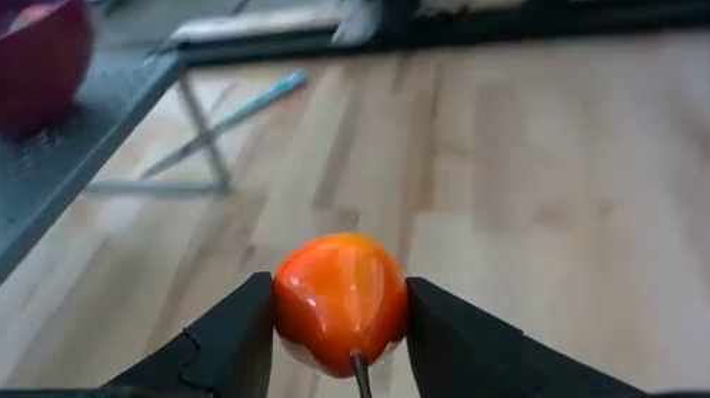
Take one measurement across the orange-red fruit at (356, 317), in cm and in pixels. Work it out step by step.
Physical size ≈ 2.6 cm
Edges: (309, 365), (401, 273)
Size in pixels = √((401 − 309)² + (365 − 273)²) = 130 px
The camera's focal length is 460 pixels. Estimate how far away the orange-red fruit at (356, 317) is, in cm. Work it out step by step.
Depth = focal length × physical size ÷ size in pixels = 460 × 2.6 ÷ 130 = 9.2 cm
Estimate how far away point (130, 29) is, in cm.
339.6
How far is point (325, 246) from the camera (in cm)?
9.7
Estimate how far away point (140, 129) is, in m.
0.575
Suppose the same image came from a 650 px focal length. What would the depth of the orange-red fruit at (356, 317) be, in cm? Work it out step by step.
Depth = focal length × physical size ÷ size in pixels = 650 × 2.6 ÷ 130 = 13.0 cm
